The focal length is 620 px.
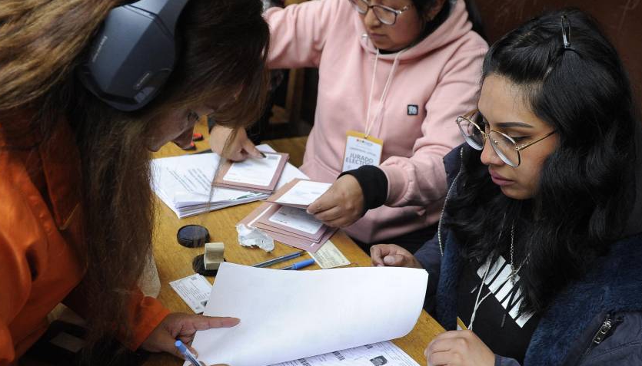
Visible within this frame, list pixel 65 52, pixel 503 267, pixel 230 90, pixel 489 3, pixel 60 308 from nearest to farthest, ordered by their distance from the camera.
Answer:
pixel 65 52
pixel 230 90
pixel 60 308
pixel 503 267
pixel 489 3

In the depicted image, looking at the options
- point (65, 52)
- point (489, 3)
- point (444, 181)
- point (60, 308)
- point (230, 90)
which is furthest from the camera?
point (489, 3)

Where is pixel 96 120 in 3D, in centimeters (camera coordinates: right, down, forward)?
(-30, -8, 82)

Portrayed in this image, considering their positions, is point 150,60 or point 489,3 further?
point 489,3

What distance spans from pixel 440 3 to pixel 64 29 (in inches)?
54.9

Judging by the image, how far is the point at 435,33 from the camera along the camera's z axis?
1901 millimetres

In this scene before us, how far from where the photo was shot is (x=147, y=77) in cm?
75

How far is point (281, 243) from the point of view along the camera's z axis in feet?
4.83

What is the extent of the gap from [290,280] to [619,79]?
71cm

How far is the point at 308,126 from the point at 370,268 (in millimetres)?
2625

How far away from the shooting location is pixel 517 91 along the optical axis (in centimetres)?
121

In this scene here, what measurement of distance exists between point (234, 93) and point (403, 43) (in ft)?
3.82

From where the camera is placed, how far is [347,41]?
210 centimetres

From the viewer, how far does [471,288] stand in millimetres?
1464

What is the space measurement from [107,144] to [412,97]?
1.28 metres

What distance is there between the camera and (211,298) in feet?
3.79

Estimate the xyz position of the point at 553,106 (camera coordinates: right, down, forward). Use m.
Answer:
(0.43, -0.14, 1.15)

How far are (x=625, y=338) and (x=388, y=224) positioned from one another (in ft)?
3.12

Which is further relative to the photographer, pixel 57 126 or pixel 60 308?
pixel 60 308

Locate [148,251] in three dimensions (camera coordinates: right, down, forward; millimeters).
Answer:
(-292, 116, 1042)

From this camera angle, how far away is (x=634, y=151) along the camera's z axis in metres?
1.16

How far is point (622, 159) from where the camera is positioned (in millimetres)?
1141

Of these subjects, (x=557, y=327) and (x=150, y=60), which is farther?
(x=557, y=327)
